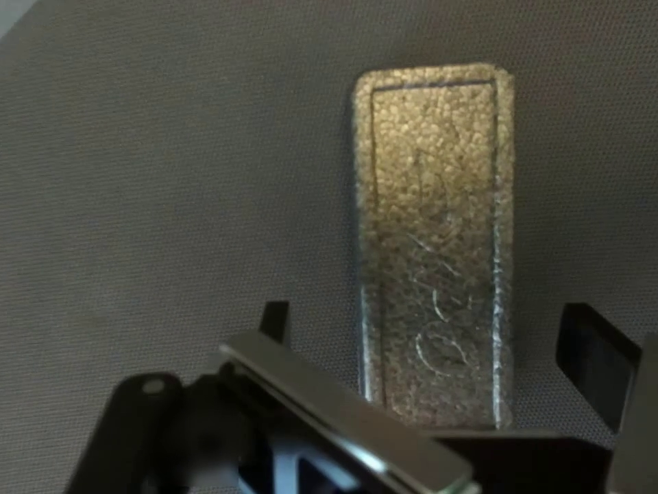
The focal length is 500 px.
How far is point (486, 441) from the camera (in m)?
0.093
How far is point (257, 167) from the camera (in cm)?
17.7
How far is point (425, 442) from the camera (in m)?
0.081
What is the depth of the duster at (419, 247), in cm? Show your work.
Actual size ≈ 5.0 cm
Endpoints: (356, 247), (512, 247)
Size in the image = 512 − 356 = 156 px
Distance from the camera = focal length × actual size / size in the image = 500 × 5.0 / 156 = 16.0 cm
